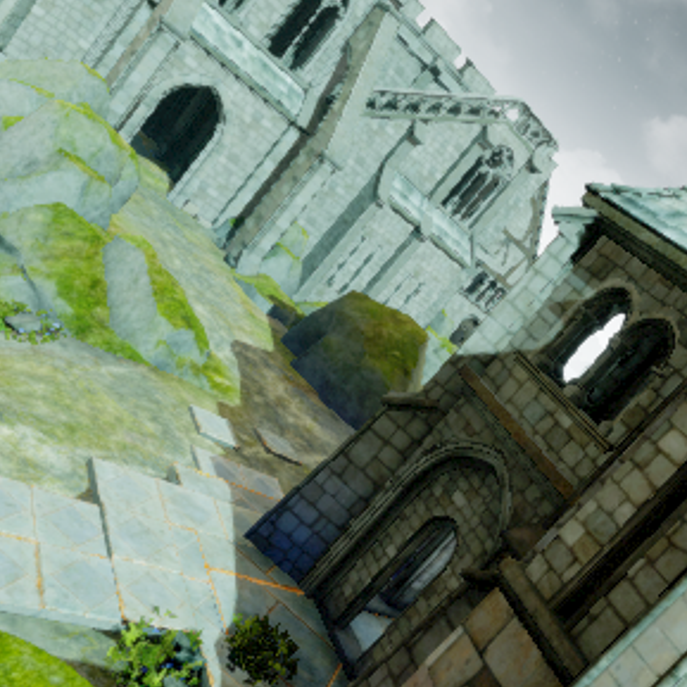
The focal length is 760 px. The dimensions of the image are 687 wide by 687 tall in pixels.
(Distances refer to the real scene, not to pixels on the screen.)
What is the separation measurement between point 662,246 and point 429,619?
20.4ft

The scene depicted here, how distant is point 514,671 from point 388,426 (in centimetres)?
606

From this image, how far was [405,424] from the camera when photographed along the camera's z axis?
12.9m

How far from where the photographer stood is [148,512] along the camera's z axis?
12.7 meters

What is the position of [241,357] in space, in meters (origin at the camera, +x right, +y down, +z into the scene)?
(-2.82, 0.50, 23.14)

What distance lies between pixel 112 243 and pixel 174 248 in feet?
25.4

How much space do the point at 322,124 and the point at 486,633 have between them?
26379 mm

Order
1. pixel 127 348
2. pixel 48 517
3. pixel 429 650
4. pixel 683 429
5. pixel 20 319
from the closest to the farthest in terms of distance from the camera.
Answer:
pixel 683 429 < pixel 429 650 < pixel 48 517 < pixel 20 319 < pixel 127 348

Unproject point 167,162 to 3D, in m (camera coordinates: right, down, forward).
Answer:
(-8.17, -8.62, 39.84)

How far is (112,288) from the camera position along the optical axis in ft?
64.2

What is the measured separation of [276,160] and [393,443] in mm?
22928

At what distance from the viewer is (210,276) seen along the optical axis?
92.1 feet

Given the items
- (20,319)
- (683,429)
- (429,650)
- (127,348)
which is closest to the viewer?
(683,429)

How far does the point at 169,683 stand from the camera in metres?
9.74

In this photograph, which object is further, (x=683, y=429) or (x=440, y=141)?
(x=440, y=141)

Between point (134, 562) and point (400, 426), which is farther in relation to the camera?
point (400, 426)

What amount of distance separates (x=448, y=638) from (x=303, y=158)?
25524mm

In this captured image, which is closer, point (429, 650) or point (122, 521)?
point (429, 650)

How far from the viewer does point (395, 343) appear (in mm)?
26645

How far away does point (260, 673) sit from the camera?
10.6m

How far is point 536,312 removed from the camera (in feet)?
40.3

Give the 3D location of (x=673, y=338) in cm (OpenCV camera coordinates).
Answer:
(468, -6, 1016)

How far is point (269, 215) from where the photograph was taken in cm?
3114
